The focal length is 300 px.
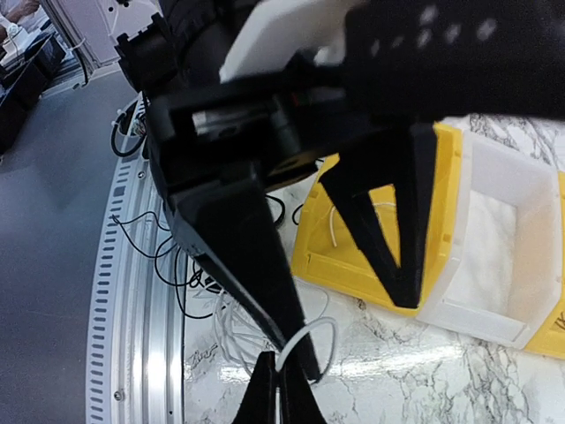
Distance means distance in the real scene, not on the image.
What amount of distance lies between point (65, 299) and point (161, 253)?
0.503 feet

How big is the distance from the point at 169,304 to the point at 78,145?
1.105 ft

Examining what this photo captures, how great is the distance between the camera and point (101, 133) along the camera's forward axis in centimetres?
43.6

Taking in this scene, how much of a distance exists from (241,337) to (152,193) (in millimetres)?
211

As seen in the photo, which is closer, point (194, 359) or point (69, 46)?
point (194, 359)

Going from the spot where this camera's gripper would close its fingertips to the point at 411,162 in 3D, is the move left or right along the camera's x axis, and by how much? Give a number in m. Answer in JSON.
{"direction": "right", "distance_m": 0.050}

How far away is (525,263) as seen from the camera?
23.5cm

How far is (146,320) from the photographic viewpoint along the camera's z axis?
29.2 centimetres

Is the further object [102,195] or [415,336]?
[102,195]

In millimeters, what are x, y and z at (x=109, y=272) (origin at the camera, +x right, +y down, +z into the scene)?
(-199, 75, 323)

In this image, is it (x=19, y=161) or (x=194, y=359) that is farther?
(x=19, y=161)

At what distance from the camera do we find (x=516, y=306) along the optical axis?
0.741 ft

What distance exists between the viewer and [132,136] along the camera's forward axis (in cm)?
42.0

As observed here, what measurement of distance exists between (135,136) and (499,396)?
0.57m

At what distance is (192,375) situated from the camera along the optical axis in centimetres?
25.9

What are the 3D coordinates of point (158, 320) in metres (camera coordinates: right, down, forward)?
(-0.123, 0.116, 0.291)

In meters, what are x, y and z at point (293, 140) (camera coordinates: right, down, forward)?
(0.005, -0.019, 0.081)

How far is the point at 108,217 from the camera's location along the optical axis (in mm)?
359

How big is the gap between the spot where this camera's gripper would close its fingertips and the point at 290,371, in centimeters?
1.7

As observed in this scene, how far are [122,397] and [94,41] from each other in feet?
2.12

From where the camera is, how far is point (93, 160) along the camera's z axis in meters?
0.41

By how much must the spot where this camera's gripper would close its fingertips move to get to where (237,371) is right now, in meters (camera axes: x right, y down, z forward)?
(-0.036, 0.100, 0.164)

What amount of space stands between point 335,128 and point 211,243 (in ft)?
0.16

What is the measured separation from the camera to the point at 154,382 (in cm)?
26.0

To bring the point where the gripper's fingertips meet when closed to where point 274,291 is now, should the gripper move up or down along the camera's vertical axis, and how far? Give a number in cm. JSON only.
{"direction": "up", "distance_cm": 2.9}

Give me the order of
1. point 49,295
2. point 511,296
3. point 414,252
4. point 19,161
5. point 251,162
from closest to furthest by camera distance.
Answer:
point 251,162
point 414,252
point 511,296
point 49,295
point 19,161

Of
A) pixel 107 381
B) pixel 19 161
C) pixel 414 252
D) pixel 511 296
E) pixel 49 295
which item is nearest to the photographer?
pixel 414 252
